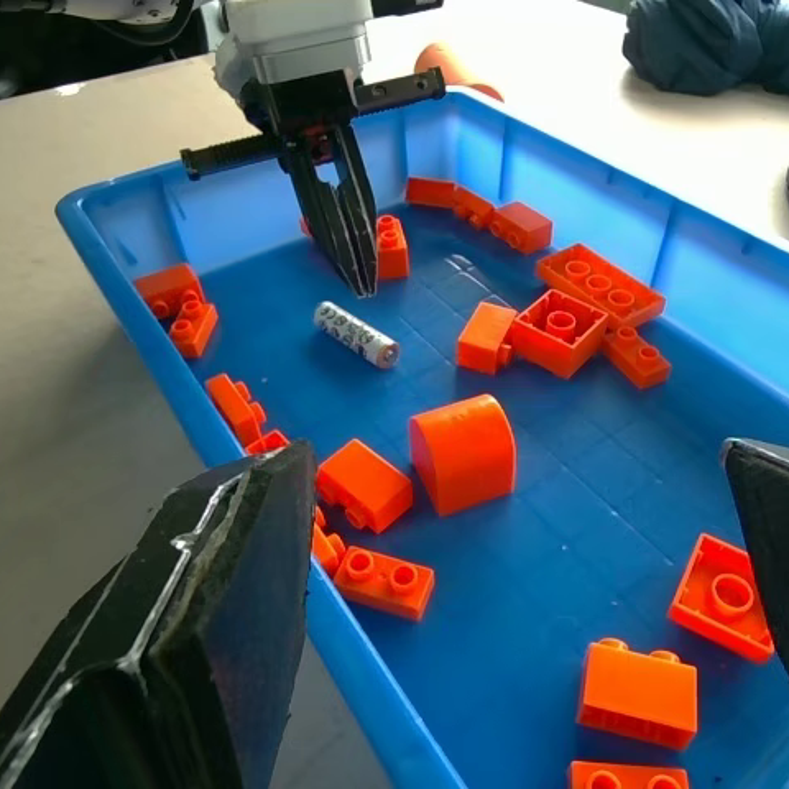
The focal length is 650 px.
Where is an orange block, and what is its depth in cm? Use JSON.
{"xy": [373, 579], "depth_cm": 20.6}
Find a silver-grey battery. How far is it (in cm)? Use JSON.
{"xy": [365, 341], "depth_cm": 28.7}
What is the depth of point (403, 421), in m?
0.267
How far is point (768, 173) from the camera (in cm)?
43.1
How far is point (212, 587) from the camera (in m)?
0.062
